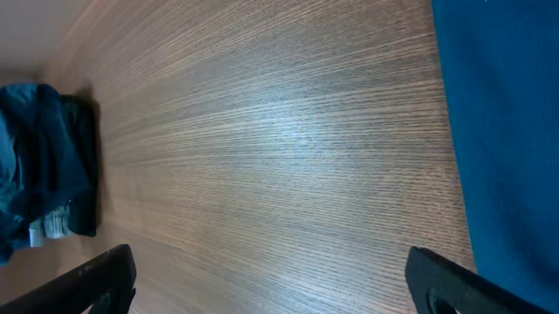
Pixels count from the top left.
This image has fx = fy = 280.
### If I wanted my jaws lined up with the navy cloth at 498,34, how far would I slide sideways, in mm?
97 mm right.

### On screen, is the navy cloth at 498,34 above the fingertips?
Yes.

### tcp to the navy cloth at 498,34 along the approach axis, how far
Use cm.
Around 6.3 cm.

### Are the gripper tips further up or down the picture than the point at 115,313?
Up.

